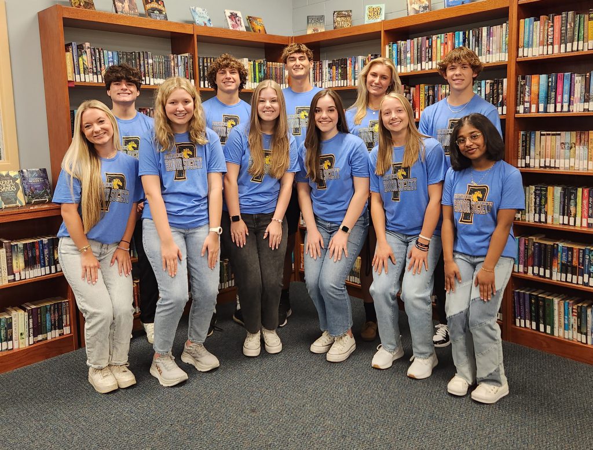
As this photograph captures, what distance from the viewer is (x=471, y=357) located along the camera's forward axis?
2.61 meters

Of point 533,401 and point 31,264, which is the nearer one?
point 533,401

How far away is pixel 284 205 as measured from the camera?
308 cm

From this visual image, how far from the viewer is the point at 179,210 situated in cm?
272

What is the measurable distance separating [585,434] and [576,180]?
161 cm

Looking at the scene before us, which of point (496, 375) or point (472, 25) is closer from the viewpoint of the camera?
point (496, 375)

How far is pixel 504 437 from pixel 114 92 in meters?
2.68

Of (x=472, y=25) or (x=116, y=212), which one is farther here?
(x=472, y=25)

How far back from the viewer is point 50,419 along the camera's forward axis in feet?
8.05

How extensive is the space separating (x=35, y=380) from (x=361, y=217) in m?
1.96

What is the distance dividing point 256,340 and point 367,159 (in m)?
1.20

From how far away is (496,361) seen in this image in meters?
2.51

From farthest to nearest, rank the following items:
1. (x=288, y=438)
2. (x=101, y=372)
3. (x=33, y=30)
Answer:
1. (x=33, y=30)
2. (x=101, y=372)
3. (x=288, y=438)

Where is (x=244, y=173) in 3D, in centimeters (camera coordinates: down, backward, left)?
(-29, -302, 29)

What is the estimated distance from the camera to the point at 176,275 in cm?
267

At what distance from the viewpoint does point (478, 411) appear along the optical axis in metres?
2.44

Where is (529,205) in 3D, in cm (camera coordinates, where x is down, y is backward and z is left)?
(-12, -321, -138)

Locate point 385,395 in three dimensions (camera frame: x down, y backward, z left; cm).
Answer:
(82, -260, -43)

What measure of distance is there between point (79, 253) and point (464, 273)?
6.14ft

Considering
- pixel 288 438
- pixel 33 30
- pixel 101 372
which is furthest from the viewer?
pixel 33 30

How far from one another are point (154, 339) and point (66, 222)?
2.38 ft

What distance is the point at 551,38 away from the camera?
3.04 metres

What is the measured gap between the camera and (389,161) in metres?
2.83
